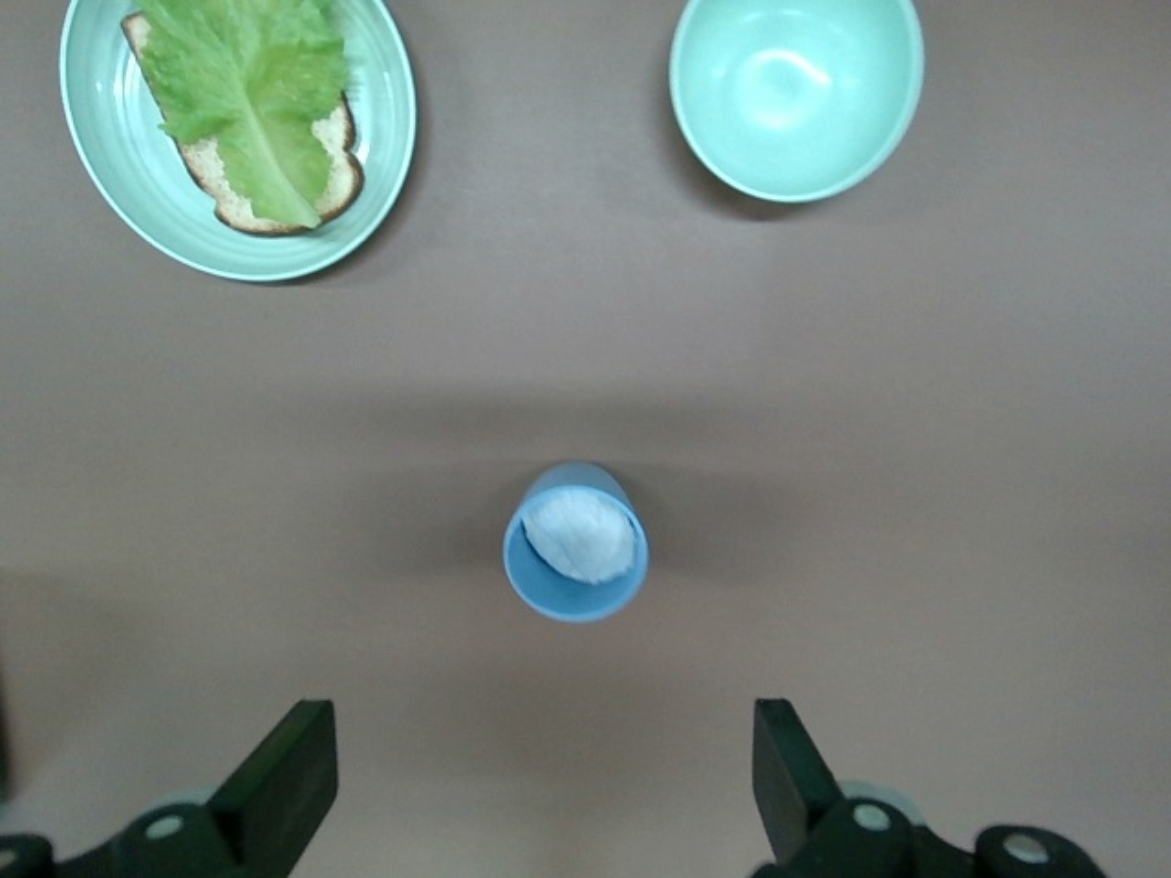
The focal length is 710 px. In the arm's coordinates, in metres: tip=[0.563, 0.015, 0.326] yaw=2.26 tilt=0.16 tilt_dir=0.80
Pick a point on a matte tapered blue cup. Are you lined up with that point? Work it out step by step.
Matte tapered blue cup: at (558, 595)
Going straight down, the gripper lands at: (567, 423)
Gap right in the image ~ -0.006 m
Gap up in the image ~ -0.086 m
Image right, in the arm's axes = (cos(yaw), sin(yaw)) = (cos(2.26), sin(2.26)) = (-0.636, 0.772)
Image up, in the arm's axes = (-sin(yaw), cos(yaw)) = (-0.772, -0.636)
Move = gap right * image right + gap up * image up = -0.006 * (-0.636, 0.772) + (-0.086) * (-0.772, -0.636) = (0.070, 0.050) m
Goal = tip + move = (0.563, 0.015) + (0.070, 0.050) = (0.633, 0.065) m
Length of the move = sqrt(0.070**2 + 0.050**2) = 0.086 m
Lined up (within 0.02 m)? 0.086 >= 0.02, so no
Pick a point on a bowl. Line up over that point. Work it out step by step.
Bowl: at (794, 92)
Going straight down, the gripper lands at: (567, 423)
Gap right in the image ~ 0.139 m
Gap up in the image ~ 0.200 m
Image right, in the arm's axes = (cos(yaw), sin(yaw)) = (cos(2.26), sin(2.26)) = (-0.636, 0.772)
Image up, in the arm's axes = (-sin(yaw), cos(yaw)) = (-0.772, -0.636)
Move = gap right * image right + gap up * image up = 0.139 * (-0.636, 0.772) + 0.200 * (-0.772, -0.636) = (-0.243, -0.020) m
Goal = tip + move = (0.563, 0.015) + (-0.243, -0.020) = (0.320, -0.005) m
Length of the move = sqrt((-0.243)**2 + (-0.020)**2) = 0.244 m
Lined up before moving (within 0.02 m)? 0.244 >= 0.02, so no
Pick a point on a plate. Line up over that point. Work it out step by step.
Plate: at (132, 160)
Going straight down, the gripper lands at: (567, 423)
Gap right in the image ~ -0.255 m
Gap up in the image ~ 0.169 m
Image right, in the arm's axes = (cos(yaw), sin(yaw)) = (cos(2.26), sin(2.26)) = (-0.636, 0.772)
Image up, in the arm's axes = (-sin(yaw), cos(yaw)) = (-0.772, -0.636)
Move = gap right * image right + gap up * image up = -0.255 * (-0.636, 0.772) + 0.169 * (-0.772, -0.636) = (0.032, -0.304) m
Goal = tip + move = (0.563, 0.015) + (0.032, -0.304) = (0.595, -0.289) m
Length of the move = sqrt(0.032**2 + (-0.304)**2) = 0.306 m
Lined up before moving (within 0.02 m)? 0.306 >= 0.02, so no
